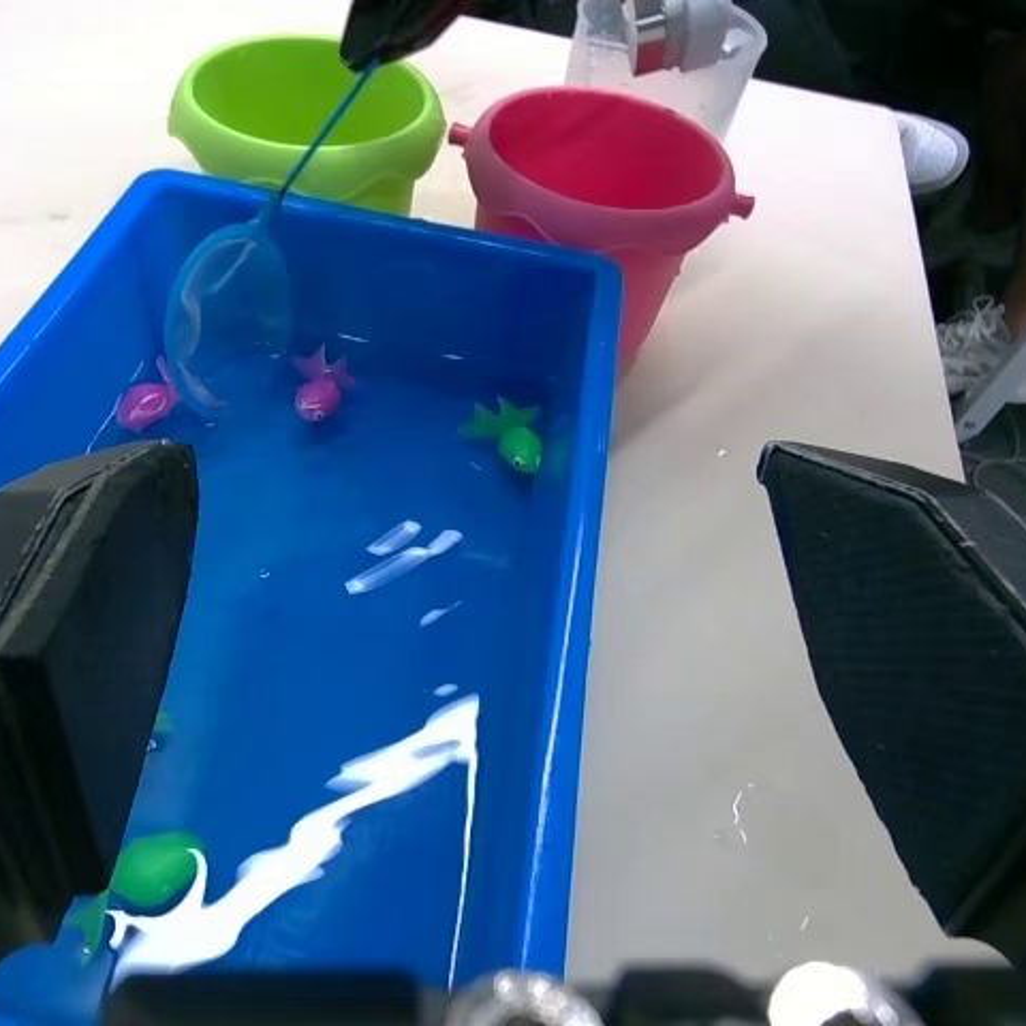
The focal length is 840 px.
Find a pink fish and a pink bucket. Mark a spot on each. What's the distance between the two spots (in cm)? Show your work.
Pink fish: pixel (321, 394), depth ≈ 32.6 cm
Pink bucket: pixel (586, 169), depth ≈ 37.2 cm
Offset in the image plane ≈ 15.6 cm
Depth offset = 37.2 − 32.6 = 4.6 cm
Total distance = √(offset in the image plane² + depth offset²) = √(15.6² + 4.6²) = 16.3 cm
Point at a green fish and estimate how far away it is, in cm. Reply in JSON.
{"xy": [511, 426], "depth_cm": 32.8}
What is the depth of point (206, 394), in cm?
32.1
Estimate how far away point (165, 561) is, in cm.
8.5
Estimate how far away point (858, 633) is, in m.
0.08
